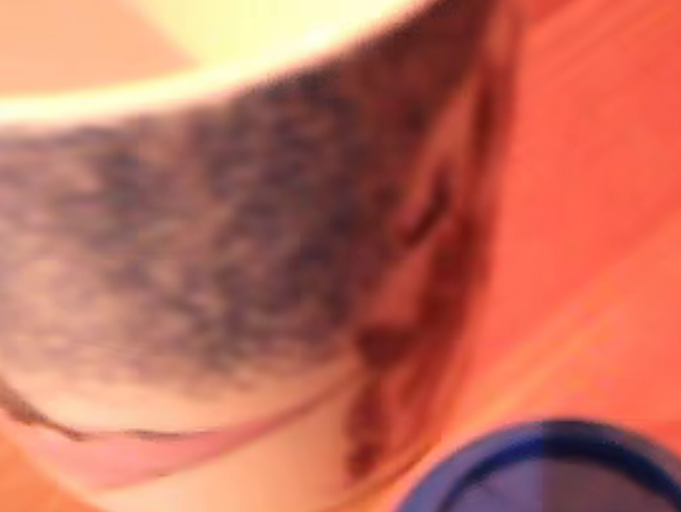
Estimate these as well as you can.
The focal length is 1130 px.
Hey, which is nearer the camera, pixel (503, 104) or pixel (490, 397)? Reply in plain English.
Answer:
That's pixel (503, 104).
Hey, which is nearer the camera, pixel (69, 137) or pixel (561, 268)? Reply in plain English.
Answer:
That's pixel (69, 137).
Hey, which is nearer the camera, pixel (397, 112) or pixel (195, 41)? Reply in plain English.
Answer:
That's pixel (397, 112).
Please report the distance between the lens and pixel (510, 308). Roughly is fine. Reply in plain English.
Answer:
About 17 centimetres.
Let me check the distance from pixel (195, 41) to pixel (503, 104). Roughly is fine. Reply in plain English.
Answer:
roughly 7 centimetres
